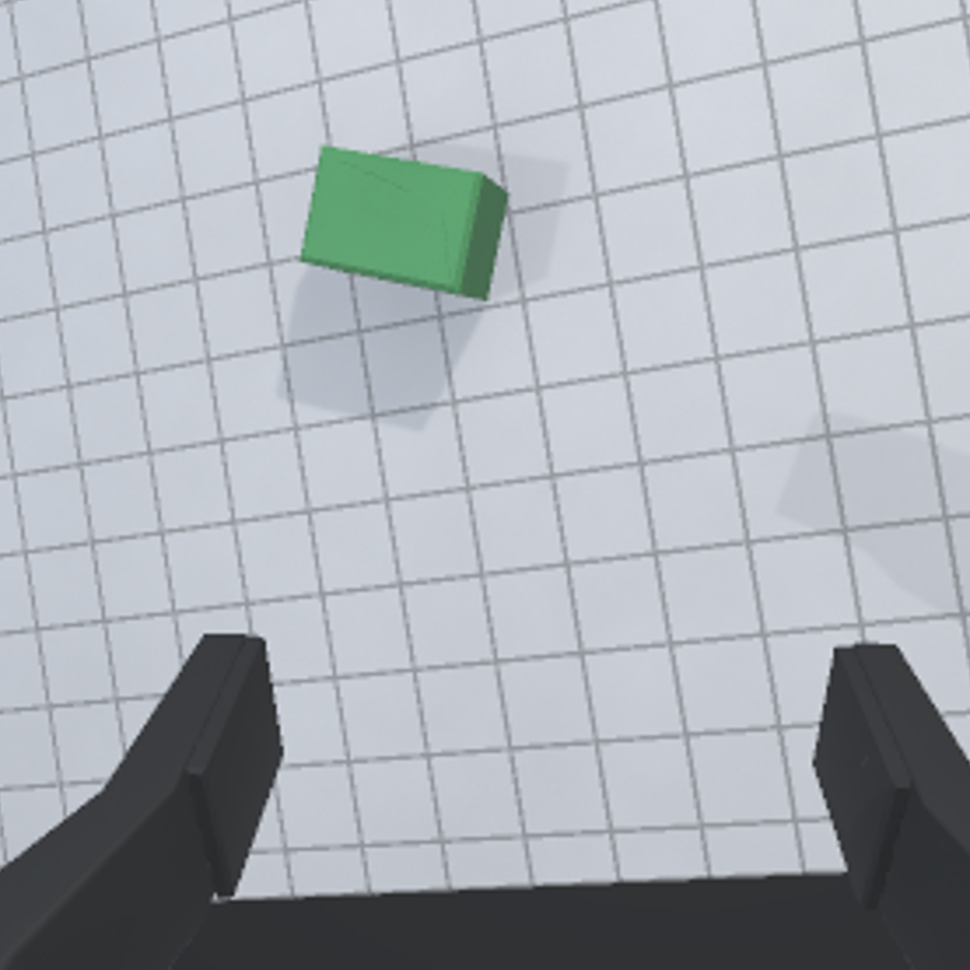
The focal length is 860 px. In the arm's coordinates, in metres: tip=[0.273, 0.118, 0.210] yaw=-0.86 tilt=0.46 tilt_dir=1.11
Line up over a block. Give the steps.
Block: at (404, 222)
Spot straight below the gripper: (631, 533)
Error right in the image ≈ -0.053 m
Error up in the image ≈ 0.078 m
Image right, in the arm's axes = (cos(yaw), sin(yaw)) = (cos(-0.86), sin(-0.86)) = (0.652, -0.758)
Image up, in the arm's axes = (-sin(yaw), cos(yaw)) = (0.758, 0.652)
Move = error right × image right + error up × image up = -0.053 × (0.652, -0.758) + 0.078 × (0.758, 0.652) = (0.025, 0.091) m
New position = tip + move = (0.273, 0.118) + (0.025, 0.091) = (0.298, 0.209) m
Distance to move = √(0.025² + 0.091²) = 0.094 m
Lined up already (within 0.02 m)? 0.094 ≥ 0.02, so no
